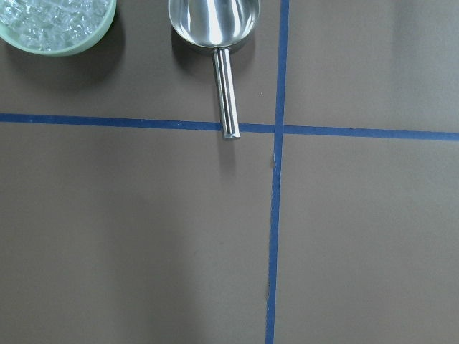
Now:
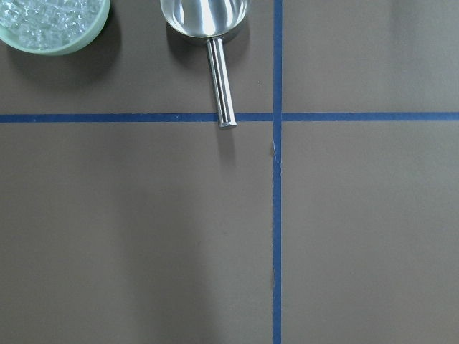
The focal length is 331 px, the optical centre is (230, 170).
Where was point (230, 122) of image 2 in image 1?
[234, 133]
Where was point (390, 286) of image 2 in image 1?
[382, 300]
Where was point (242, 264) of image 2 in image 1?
[238, 275]
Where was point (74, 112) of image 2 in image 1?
[73, 114]
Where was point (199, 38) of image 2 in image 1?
[206, 48]
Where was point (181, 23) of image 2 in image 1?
[188, 30]
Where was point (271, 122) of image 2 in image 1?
[272, 134]
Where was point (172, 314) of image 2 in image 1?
[165, 323]
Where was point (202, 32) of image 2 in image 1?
[209, 41]
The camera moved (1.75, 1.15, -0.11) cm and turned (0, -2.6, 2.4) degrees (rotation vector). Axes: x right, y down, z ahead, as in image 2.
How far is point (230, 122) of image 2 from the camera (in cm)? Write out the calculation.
In image 1: (234, 133)
Lens distortion: small
Without the rotation = (234, 133) rotated by (0, 2.6, -2.4) degrees = (247, 132)
Parallax in x = 247 - 230 = 17 px
Pixels from centre = 247 - 230 = 17 px
Depth = (focal length * move right - pixels from centre * move ahead) / parallax = (331 * 1.75 - 17 * (-0.11)) / 17 = (579.25 - (-1.87)) / 17 = 581.12 / 17 = 34.2 cm
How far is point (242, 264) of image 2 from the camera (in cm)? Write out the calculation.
In image 1: (238, 275)
Lens distortion: small
Without the rotation = (238, 275) rotated by (0, 2.6, -2.4) degrees = (257, 275)
Parallax in x = 257 - 242 = 15 px
Pixels from centre = 257 - 230 = 27 px
Depth = (focal length * move right - pixels from centre * move ahead) / parallax = (331 * 1.75 - 27 * (-0.11)) / 15 = (579.25 - (-2.97)) / 15 = 582.22 / 15 = 38.8 cm
